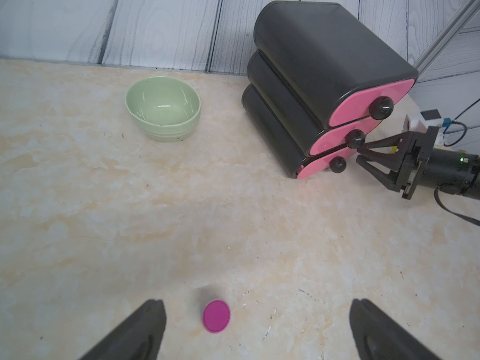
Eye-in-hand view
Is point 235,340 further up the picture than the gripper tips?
No.
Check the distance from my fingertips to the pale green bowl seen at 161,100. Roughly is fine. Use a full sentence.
The separation between the fingertips and the pale green bowl seen at 161,100 measures 36 cm.
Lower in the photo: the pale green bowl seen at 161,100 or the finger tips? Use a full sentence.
In the photo, the finger tips appear lower than the pale green bowl seen at 161,100.
